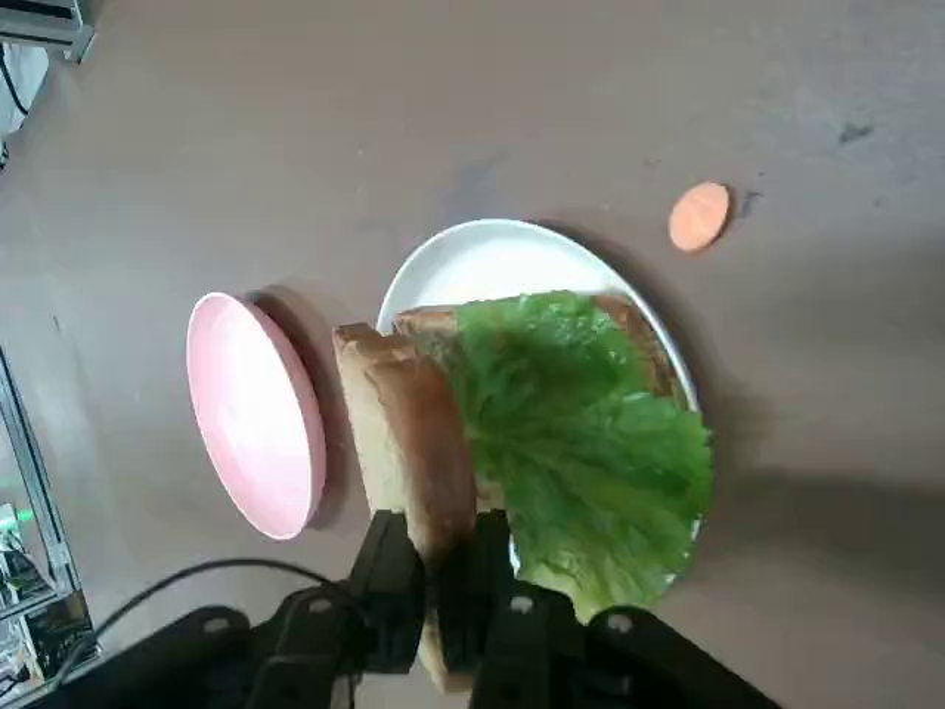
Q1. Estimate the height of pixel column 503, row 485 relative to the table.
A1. Approximately 1.9 in.

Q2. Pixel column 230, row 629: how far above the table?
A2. Approximately 6.8 in.

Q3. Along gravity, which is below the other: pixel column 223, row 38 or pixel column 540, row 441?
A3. Pixel column 223, row 38.

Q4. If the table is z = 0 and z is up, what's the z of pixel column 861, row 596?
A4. Approximately 0.0 in.

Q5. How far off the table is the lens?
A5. Approximately 7.9 in.

